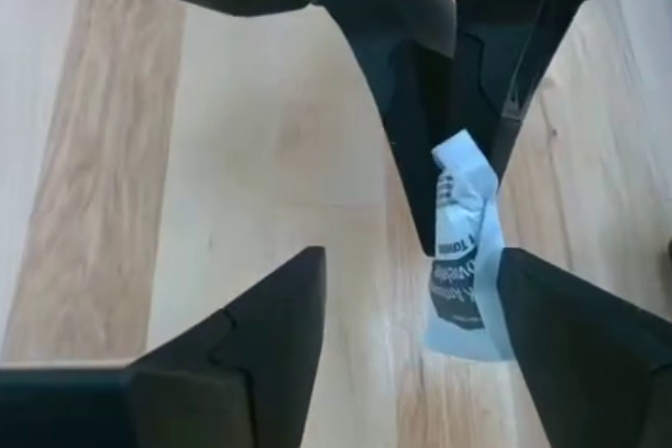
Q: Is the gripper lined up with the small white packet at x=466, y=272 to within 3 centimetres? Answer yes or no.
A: yes
